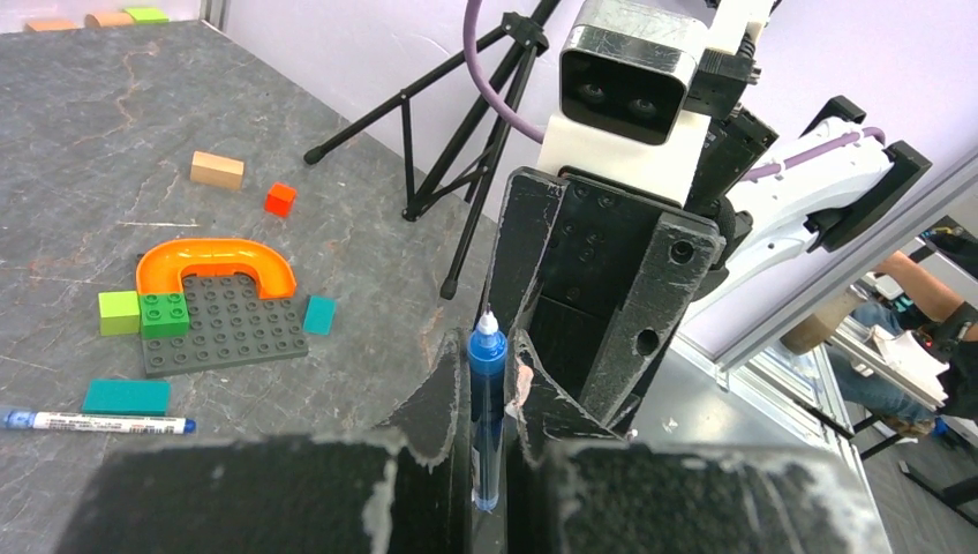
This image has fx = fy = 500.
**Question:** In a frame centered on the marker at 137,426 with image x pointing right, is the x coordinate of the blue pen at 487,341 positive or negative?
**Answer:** positive

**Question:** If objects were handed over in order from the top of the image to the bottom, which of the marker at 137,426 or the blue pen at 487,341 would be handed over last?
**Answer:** the marker

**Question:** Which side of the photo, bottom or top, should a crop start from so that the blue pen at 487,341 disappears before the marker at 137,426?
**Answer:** top

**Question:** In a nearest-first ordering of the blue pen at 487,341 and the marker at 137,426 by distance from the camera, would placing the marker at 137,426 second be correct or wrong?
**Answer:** correct

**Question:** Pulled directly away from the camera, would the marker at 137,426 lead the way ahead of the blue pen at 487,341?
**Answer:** yes

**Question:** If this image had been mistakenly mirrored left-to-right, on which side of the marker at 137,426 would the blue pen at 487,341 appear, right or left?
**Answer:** left

